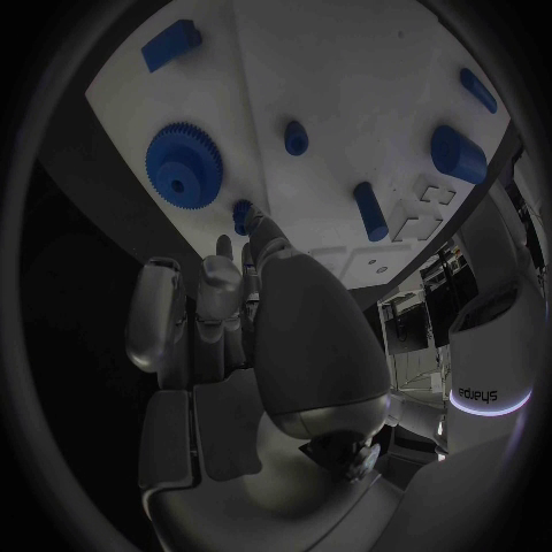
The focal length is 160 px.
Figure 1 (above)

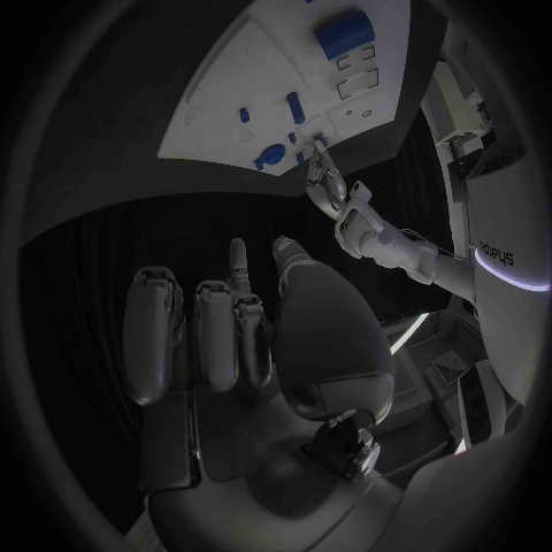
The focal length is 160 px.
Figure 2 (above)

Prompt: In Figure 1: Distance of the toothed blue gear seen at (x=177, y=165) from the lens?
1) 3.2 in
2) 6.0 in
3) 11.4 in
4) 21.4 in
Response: 1) 3.2 in

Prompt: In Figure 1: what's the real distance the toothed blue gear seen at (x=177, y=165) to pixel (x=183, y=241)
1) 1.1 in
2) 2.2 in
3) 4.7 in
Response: 3) 4.7 in

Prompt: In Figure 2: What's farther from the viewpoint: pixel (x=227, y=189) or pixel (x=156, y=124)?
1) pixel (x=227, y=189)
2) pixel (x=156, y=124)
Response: 1) pixel (x=227, y=189)

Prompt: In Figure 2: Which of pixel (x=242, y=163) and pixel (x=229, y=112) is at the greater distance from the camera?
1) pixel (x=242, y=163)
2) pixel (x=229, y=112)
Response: 1) pixel (x=242, y=163)

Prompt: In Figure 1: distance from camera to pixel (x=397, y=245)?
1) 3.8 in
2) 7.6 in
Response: 2) 7.6 in

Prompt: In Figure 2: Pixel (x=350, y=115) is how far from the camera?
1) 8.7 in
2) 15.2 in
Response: 1) 8.7 in

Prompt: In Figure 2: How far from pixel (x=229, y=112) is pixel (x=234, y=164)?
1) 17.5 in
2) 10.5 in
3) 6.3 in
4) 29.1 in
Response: 3) 6.3 in

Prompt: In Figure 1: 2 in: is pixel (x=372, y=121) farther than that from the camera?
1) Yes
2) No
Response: 1) Yes

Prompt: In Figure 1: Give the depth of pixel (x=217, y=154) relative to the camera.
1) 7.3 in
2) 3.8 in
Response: 2) 3.8 in

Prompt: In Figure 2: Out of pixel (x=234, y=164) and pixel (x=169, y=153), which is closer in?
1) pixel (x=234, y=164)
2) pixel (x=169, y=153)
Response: 2) pixel (x=169, y=153)

